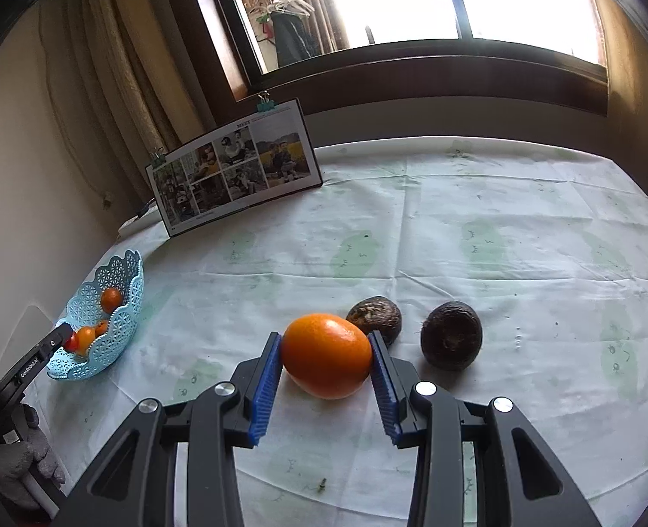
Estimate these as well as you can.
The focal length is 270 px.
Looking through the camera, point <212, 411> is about 6.3 cm away.
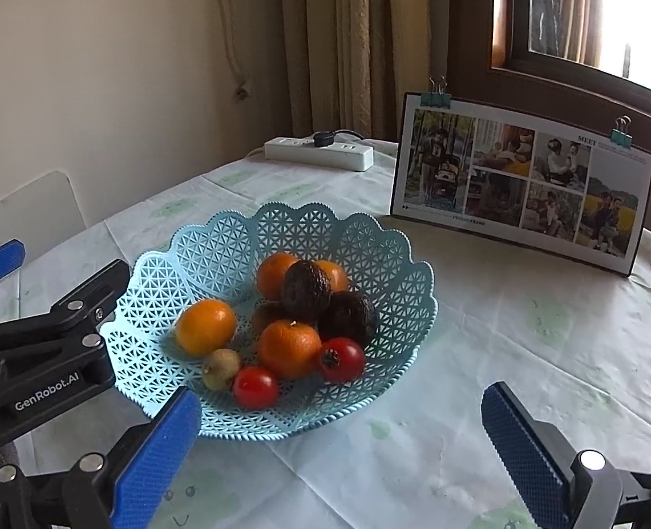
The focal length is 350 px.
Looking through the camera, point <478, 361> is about 21.9 cm away.
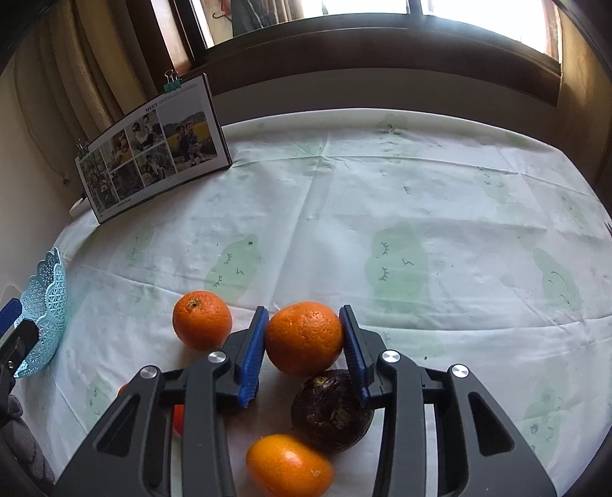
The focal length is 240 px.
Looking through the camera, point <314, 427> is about 7.8 cm away.
